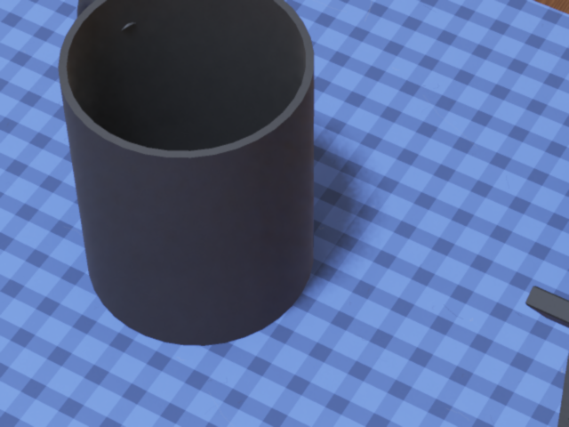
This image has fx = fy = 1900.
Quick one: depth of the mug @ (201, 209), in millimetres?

Around 672 mm.

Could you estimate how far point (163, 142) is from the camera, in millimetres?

Maybe 774 mm.

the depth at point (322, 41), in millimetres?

Point (322, 41) sits about 839 mm away.

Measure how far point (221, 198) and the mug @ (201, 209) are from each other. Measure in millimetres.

About 9 mm, straight-line.

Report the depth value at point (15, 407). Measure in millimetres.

It's about 721 mm away.

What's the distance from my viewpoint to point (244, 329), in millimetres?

Roughly 736 mm from the viewpoint.

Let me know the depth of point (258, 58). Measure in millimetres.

The camera is 728 mm from point (258, 58).

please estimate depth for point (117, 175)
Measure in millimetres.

The depth is 668 mm.

